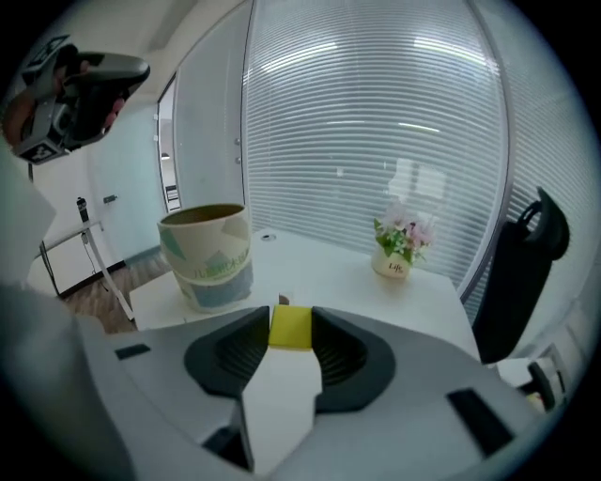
How much depth separates point (x=229, y=268) from point (x=251, y=200) (inches)? Roughly is fine.
Answer: 19 in
Checking: how far is point (x=328, y=226) from my camera right now (inches)? Roughly is fine.
Answer: 22 in
what is distance of point (x=333, y=327) to the camera
Use inches. Roughly is fine.
Answer: 3 in
